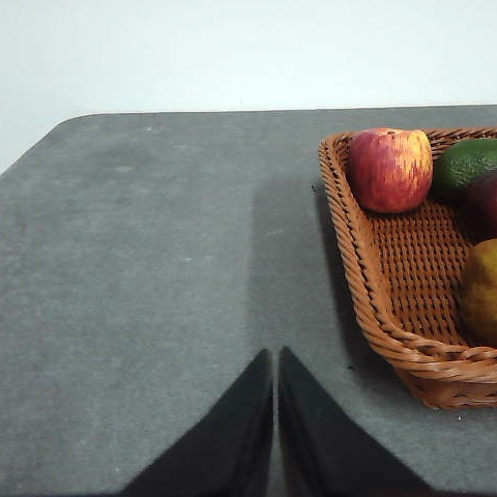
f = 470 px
How wide is the apple located at (388, 170), for grasping purposes? Answer: 68 mm
